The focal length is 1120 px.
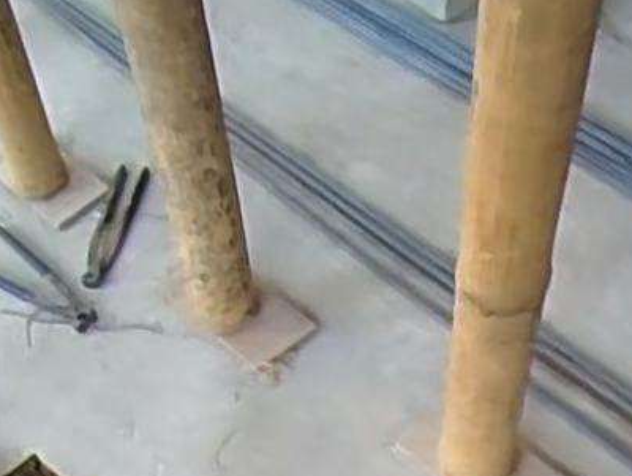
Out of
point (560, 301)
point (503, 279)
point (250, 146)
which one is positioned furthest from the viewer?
point (250, 146)

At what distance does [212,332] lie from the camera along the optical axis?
1.517 metres

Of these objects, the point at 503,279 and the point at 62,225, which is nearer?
the point at 503,279

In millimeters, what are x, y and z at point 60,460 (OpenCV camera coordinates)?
(-311, 272, 1390)

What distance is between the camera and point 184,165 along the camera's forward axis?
1.277m

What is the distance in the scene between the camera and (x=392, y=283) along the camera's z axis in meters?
1.568

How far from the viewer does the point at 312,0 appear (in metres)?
1.851

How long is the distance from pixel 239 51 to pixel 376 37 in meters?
0.222

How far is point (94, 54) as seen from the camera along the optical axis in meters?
1.837

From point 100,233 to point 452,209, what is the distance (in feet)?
1.695

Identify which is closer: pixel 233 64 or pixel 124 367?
pixel 124 367

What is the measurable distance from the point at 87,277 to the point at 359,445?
18.05 inches

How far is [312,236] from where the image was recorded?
5.280 ft

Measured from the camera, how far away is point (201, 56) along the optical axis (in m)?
1.161

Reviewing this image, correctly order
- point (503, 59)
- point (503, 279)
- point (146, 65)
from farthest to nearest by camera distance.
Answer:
point (146, 65) > point (503, 279) > point (503, 59)

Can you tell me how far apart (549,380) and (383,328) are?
238mm

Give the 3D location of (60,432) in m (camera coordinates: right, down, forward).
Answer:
(-0.316, 0.241, 1.410)

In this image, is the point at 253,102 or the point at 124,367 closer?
the point at 124,367

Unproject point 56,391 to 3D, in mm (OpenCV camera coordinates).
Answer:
(-337, 198, 1473)

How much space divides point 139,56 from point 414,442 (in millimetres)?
598

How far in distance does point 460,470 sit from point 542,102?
63.1cm

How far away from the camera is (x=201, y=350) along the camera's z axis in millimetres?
1524

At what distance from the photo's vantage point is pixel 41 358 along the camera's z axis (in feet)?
5.022
